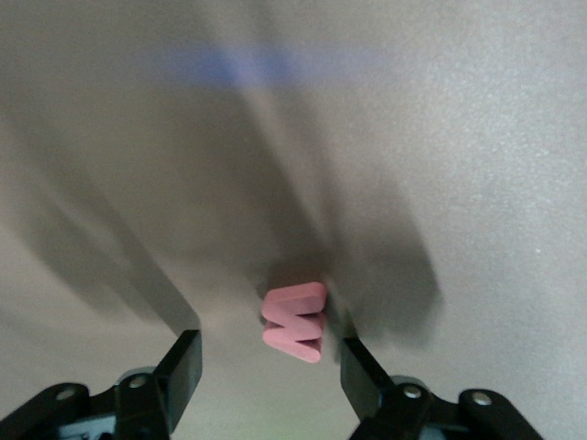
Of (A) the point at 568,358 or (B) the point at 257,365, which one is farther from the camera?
(B) the point at 257,365

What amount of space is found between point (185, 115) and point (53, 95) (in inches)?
1.80

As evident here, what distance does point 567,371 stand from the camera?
0.133m

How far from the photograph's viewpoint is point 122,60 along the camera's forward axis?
0.106 metres

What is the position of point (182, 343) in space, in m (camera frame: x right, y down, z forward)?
(-0.045, 0.048, 0.141)

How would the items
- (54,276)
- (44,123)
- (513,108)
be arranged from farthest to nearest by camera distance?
(54,276) → (44,123) → (513,108)

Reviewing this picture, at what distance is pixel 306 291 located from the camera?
0.132m

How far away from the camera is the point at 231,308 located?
0.147m

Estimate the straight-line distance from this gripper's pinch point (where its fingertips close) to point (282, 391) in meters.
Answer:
0.018

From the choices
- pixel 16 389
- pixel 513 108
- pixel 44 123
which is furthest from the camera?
pixel 16 389

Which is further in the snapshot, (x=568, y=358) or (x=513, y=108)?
(x=568, y=358)

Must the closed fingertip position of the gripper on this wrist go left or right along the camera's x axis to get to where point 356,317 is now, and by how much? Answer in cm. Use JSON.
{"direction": "right", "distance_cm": 3.4}

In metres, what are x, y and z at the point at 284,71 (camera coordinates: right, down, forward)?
(-0.003, -0.043, 0.100)

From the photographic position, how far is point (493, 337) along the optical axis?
131 mm

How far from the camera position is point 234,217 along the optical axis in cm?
12.6

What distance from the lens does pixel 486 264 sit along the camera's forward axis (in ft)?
0.385

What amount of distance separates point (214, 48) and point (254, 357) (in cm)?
12.5

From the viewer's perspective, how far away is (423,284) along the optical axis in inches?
4.94

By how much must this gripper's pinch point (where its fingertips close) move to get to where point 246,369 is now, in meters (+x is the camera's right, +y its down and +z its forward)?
(-0.013, 0.005, 0.000)

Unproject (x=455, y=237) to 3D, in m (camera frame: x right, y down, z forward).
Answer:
(0.052, 0.005, 0.115)

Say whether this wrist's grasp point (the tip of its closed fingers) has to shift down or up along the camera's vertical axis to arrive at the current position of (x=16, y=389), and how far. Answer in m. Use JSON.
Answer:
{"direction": "down", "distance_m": 0.035}

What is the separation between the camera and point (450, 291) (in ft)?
0.410

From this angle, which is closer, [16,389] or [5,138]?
[5,138]

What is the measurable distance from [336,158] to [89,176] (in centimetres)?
8.9

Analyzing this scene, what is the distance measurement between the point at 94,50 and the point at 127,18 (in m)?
0.015

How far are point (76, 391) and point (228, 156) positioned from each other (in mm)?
84
